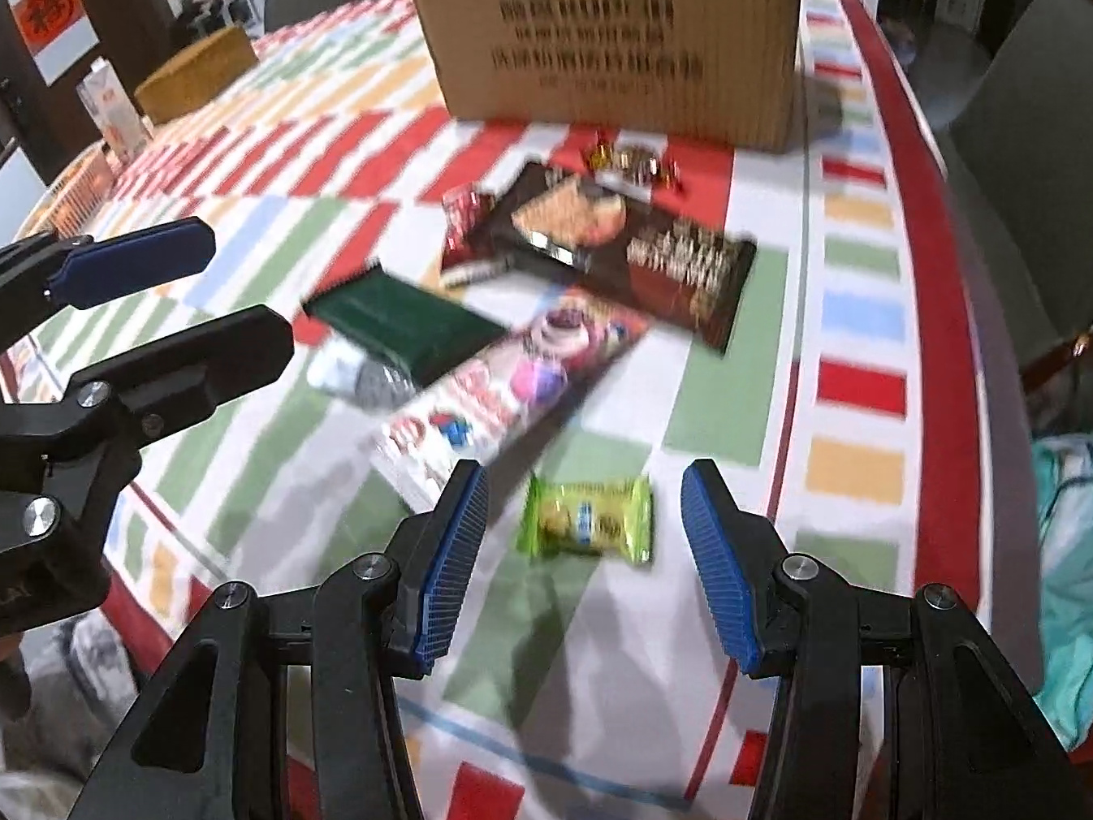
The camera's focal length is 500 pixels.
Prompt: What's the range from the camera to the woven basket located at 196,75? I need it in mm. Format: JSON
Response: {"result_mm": 540}

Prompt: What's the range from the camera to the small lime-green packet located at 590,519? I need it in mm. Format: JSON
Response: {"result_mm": 155}

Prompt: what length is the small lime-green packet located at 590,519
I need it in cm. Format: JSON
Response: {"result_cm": 4.3}

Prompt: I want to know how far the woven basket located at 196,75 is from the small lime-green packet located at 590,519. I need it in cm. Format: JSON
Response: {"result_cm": 88.0}

